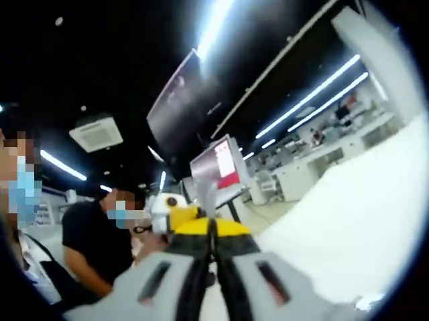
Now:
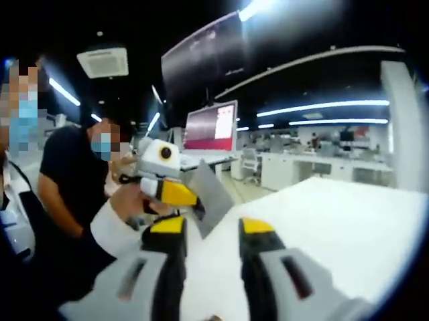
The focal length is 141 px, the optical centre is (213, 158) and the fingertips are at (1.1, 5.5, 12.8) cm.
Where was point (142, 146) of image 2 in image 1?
[150, 201]
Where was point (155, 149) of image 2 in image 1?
[161, 201]
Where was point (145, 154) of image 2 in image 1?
[153, 207]
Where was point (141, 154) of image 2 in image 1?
[150, 208]
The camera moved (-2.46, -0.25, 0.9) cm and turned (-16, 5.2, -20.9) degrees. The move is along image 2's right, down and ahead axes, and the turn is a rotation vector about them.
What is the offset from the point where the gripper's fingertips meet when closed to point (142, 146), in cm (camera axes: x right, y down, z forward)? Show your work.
In image 1: (150, 201)
Lens distortion: too large to triangulate
Depth ≈ 24.5 cm
Right of the camera ≈ -13.6 cm
Down from the camera ≈ -2.4 cm
From the fingertips = (right, down, depth) − fingertips = (-13.6, -2.4, 24.5) − (1.1, 5.5, 12.8) = (-14.7, -7.9, 11.7) cm
Is that point where the fingertips would close? no
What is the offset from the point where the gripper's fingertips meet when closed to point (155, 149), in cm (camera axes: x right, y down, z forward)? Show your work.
In image 1: (161, 201)
Lens distortion: too large to triangulate
Depth ≈ 23.3 cm
Right of the camera ≈ -10.3 cm
Down from the camera ≈ -1.6 cm
From the fingertips = (right, down, depth) − fingertips = (-10.3, -1.6, 23.3) − (1.1, 5.5, 12.8) = (-11.4, -7.1, 10.5) cm
Is that point where the fingertips would close? no
